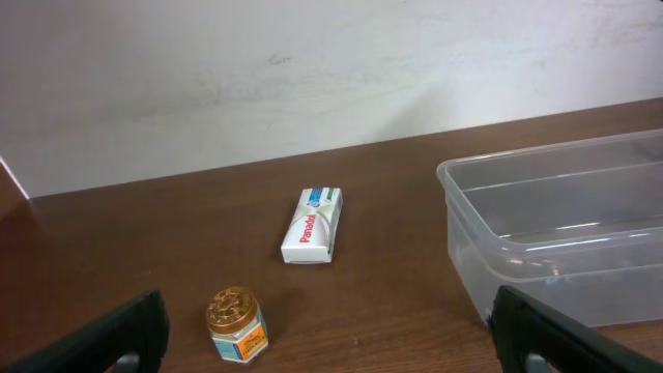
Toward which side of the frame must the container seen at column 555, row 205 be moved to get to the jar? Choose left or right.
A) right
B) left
B
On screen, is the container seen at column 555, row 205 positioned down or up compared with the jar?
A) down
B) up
B
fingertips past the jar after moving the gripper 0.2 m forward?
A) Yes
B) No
A
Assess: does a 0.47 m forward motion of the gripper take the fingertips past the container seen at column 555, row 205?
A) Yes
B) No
A
